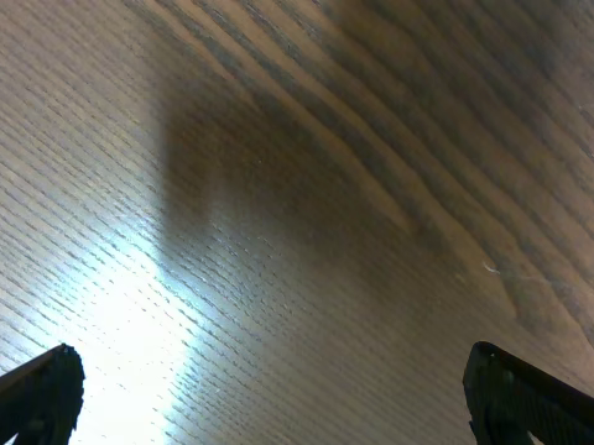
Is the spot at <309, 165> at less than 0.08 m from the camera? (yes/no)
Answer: no
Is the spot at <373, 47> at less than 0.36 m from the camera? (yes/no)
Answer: yes
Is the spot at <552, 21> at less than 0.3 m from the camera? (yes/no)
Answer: yes
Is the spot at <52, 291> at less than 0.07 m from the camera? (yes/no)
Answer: no
